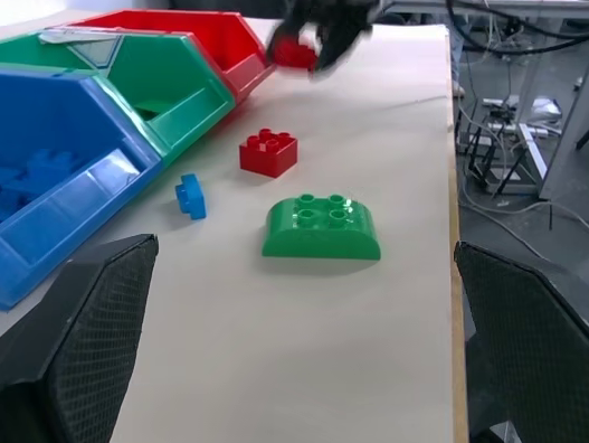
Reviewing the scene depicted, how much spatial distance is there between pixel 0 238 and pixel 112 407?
0.138 meters

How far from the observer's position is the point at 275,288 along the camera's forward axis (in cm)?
21.8

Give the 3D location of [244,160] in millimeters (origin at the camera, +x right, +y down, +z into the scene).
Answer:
(-38, -45, 324)

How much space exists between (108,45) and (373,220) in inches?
10.57

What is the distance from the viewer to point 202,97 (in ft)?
1.106

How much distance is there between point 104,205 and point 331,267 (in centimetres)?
12.2

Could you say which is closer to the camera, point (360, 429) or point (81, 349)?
point (81, 349)

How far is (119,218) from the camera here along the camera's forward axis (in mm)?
271

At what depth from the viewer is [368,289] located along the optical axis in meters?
0.216

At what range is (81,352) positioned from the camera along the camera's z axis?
6.2 centimetres

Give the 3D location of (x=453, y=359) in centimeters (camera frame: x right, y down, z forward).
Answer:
(6.4, 5.6, 18.0)

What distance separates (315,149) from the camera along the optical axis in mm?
356

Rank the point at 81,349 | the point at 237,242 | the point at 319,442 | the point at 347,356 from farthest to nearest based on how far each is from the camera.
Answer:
the point at 237,242 > the point at 347,356 > the point at 319,442 > the point at 81,349

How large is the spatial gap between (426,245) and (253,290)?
10.0 centimetres

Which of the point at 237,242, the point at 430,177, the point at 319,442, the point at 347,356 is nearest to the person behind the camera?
the point at 319,442

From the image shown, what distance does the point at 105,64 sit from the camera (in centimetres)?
36.8

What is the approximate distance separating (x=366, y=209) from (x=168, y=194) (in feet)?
0.443

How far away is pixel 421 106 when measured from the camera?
1.415 ft

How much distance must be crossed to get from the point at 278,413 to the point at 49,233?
128mm

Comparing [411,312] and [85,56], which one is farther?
[85,56]

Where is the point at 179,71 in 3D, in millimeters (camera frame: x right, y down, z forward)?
(-95, -124, 356)

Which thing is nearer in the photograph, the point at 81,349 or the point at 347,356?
the point at 81,349

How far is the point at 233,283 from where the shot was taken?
220 millimetres
